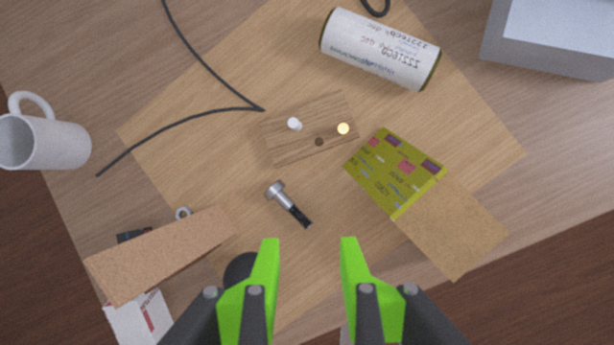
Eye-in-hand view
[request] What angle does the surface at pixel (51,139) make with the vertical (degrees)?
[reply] 0
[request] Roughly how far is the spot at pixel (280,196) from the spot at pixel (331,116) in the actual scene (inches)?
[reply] 5
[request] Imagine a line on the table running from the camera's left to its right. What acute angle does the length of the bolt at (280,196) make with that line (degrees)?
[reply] 45
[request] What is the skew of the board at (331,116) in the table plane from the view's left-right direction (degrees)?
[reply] 20
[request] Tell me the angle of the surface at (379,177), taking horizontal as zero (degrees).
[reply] 54
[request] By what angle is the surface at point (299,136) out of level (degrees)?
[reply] 0
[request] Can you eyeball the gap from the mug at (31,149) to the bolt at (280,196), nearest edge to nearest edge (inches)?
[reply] 10
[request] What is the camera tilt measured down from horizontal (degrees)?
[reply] 83
